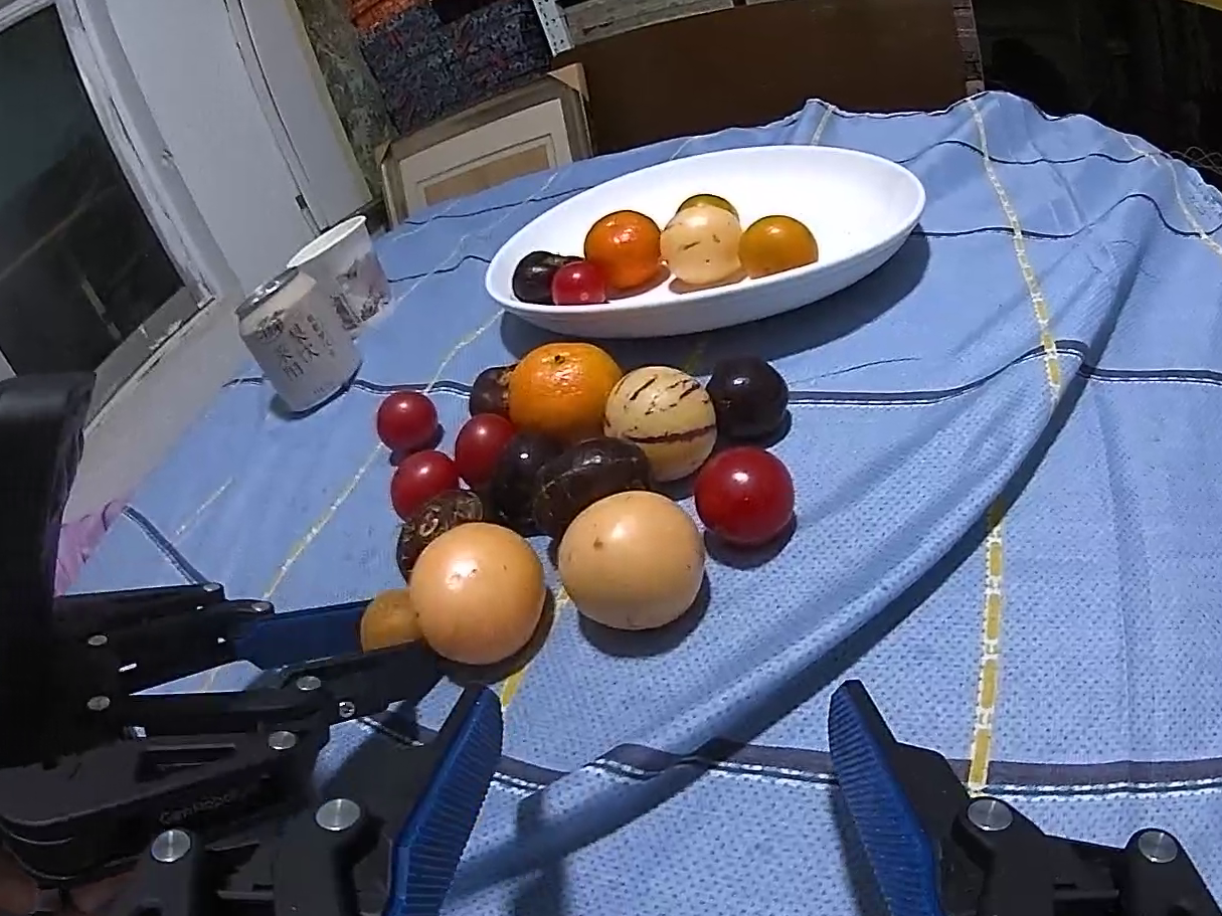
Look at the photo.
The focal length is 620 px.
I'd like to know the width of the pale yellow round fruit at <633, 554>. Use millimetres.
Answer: Something like 39 mm.
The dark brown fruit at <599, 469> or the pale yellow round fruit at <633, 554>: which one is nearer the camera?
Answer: That would be the pale yellow round fruit.
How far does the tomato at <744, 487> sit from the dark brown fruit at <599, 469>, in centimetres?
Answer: About 4.4 cm.
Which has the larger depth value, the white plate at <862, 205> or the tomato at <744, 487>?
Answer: It would be the white plate.
